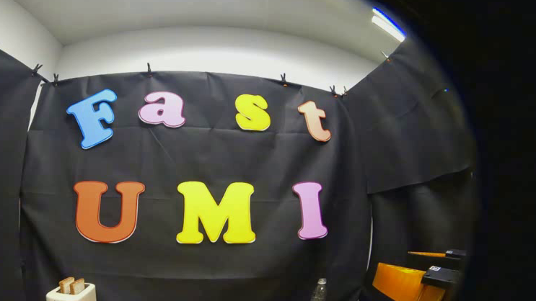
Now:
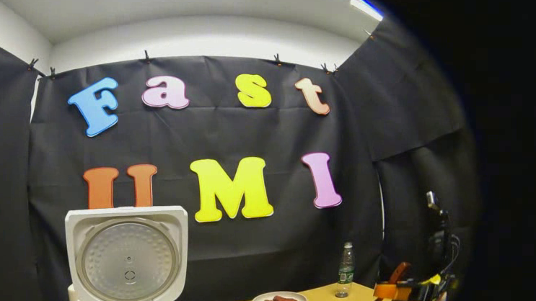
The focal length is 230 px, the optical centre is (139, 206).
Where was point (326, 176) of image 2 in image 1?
[315, 206]
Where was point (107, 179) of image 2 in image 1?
[96, 193]
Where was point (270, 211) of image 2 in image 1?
[251, 238]
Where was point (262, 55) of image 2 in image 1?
[269, 74]
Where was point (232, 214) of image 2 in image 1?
[213, 238]
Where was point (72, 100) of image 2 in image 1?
[71, 110]
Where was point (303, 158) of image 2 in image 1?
[294, 186]
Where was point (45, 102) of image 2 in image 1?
[45, 109]
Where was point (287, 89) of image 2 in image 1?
[289, 112]
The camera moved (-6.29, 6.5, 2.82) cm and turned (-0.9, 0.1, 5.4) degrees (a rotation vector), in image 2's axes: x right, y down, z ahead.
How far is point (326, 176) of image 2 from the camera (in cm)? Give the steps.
In image 1: (315, 206)
Lens distortion: too large to triangulate
Depth by eye ≈ 79.0 cm
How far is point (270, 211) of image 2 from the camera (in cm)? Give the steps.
In image 1: (251, 238)
Lens distortion: too large to triangulate
Depth by eye ≈ 85.5 cm
